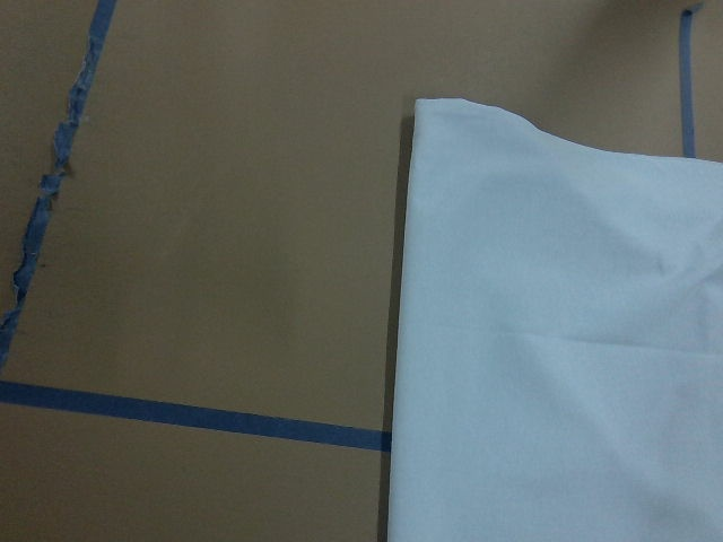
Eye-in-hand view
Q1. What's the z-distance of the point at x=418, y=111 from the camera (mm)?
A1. 331 mm

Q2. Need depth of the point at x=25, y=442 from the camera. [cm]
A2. 25.0 cm

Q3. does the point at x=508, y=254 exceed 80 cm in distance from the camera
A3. no

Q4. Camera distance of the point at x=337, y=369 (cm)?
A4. 28.7 cm

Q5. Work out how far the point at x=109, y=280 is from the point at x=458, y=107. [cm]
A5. 23.3 cm

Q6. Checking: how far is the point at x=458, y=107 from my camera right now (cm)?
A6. 34.0 cm

